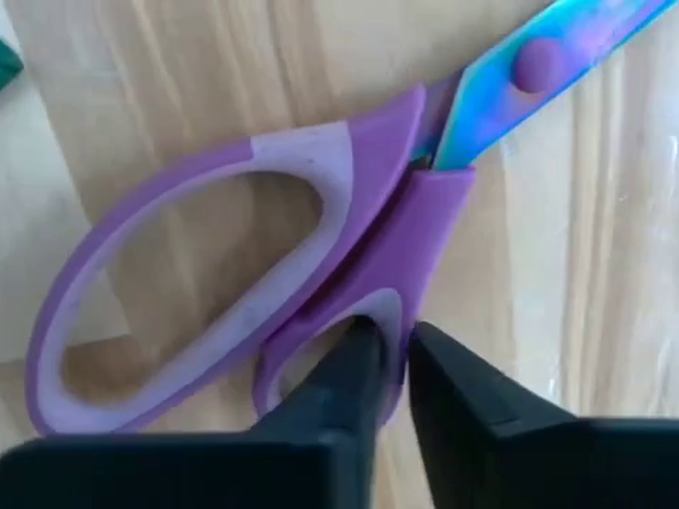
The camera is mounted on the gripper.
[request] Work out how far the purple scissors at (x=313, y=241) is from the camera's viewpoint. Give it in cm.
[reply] 8.4 centimeters.
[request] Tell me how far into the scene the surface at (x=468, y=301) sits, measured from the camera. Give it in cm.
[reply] 10.4 centimeters.
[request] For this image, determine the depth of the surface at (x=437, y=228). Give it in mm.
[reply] 84 millimeters.
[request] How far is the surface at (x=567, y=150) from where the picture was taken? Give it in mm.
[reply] 96 millimeters.
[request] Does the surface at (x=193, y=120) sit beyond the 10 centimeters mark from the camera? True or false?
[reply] False.
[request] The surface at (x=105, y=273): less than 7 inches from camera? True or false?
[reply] True.
